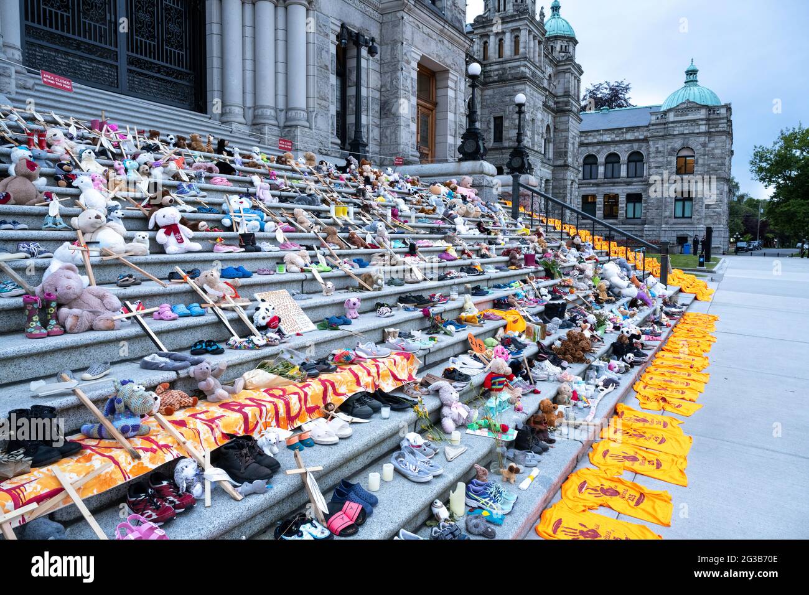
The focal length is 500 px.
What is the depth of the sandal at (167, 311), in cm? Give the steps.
Edges: (152, 315), (178, 315)
Physical span across the line of sight ≈ 22.5 cm
Span in pixels = 178 − 152 = 26 px
Distance = focal length × physical span ÷ span in pixels = 500 × 22.5 ÷ 26 = 432.7 cm
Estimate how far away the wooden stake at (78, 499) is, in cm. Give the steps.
Edges: (54, 465), (106, 539)
Physical span across the line of sight ≈ 45.1 cm
Span in pixels = √((106 − 54)² + (539 − 465)²) = 90 px
Distance = focal length × physical span ÷ span in pixels = 500 × 45.1 ÷ 90 = 250.6 cm
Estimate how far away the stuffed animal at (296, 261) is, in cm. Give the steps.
Edges: (283, 261), (310, 261)
Physical span across the line of sight ≈ 34.5 cm
Span in pixels = 310 − 283 = 27 px
Distance = focal length × physical span ÷ span in pixels = 500 × 34.5 ÷ 27 = 638.9 cm
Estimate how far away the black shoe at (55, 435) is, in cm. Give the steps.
Edges: (33, 405), (70, 456)
Physical span across the line of sight ≈ 35.3 cm
Span in pixels = √((70 − 33)² + (456 − 405)²) = 63 px
Distance = focal length × physical span ÷ span in pixels = 500 × 35.3 ÷ 63 = 280.2 cm
